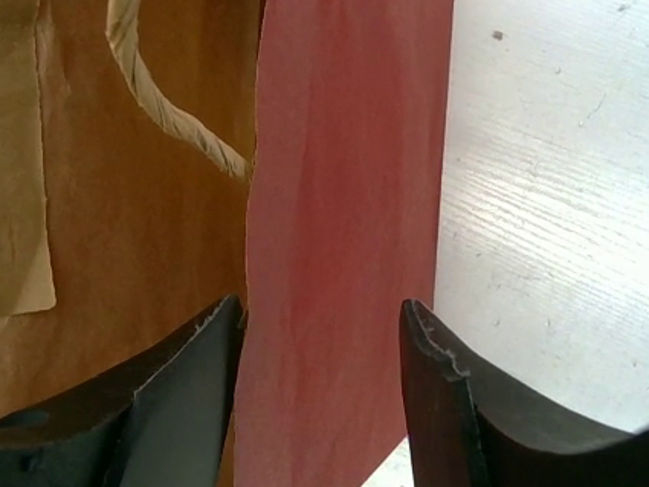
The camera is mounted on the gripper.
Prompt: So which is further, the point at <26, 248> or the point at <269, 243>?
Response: point at <26, 248>

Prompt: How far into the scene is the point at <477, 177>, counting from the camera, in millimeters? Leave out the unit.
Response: 378

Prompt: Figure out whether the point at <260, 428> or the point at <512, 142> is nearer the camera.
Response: point at <260, 428>

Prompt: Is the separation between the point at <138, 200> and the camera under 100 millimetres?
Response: Nope

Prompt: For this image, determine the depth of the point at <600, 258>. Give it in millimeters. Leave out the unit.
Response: 356

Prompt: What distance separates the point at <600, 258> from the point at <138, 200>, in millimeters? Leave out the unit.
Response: 268

